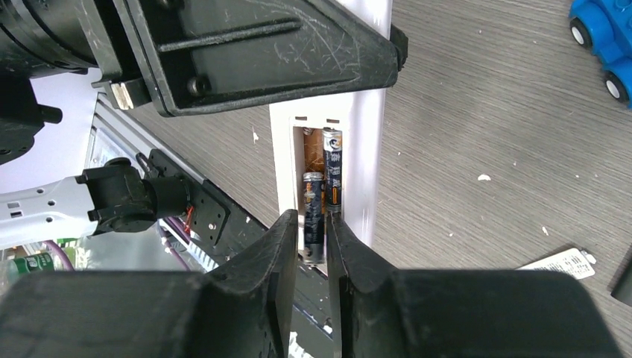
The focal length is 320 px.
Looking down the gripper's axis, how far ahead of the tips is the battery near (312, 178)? around 0.8 centimetres
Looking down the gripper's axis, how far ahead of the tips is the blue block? around 14.6 centimetres
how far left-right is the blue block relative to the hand right: 19.7 centimetres
